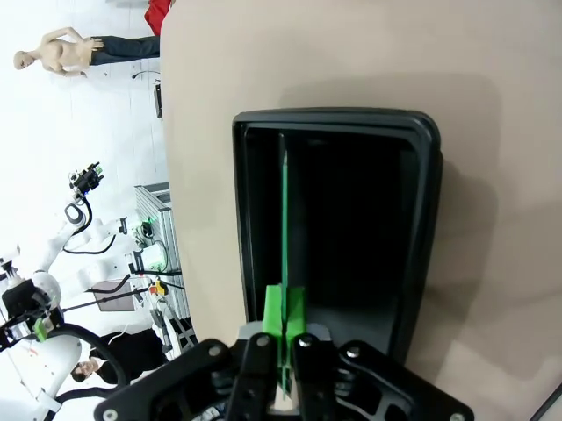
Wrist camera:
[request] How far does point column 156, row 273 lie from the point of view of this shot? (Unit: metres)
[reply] The camera is 1.45 metres from point column 156, row 273.
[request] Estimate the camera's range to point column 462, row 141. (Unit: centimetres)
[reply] It's roughly 10 centimetres from the lens.
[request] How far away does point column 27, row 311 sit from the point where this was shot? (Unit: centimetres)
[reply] Its depth is about 34 centimetres.
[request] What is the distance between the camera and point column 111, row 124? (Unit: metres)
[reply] Looks like 2.58 metres.
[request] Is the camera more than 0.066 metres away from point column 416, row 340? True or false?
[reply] true
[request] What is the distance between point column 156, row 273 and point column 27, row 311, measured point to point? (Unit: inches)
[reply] Estimated: 45 inches.
